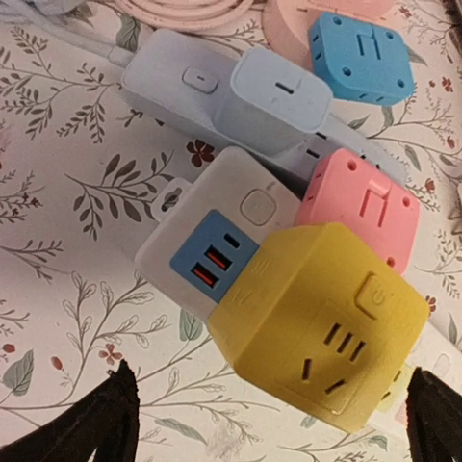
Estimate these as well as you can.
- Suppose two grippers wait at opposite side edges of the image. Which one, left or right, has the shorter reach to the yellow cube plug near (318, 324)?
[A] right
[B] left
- A
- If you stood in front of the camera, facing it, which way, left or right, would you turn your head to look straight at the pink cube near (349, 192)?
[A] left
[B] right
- A
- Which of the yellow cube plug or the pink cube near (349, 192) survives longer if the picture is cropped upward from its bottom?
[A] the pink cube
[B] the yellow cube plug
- A
